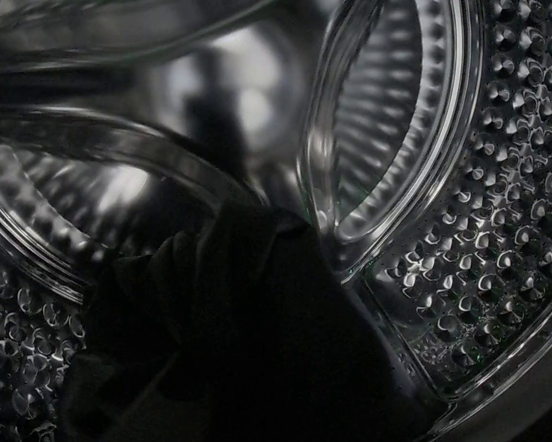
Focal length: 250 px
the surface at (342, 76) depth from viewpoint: 15.5 cm
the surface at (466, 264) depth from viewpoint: 21.8 cm
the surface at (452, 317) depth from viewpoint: 21.4 cm
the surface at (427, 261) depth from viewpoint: 25.5 cm
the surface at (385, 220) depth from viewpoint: 28.8 cm
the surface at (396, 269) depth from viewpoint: 28.3 cm
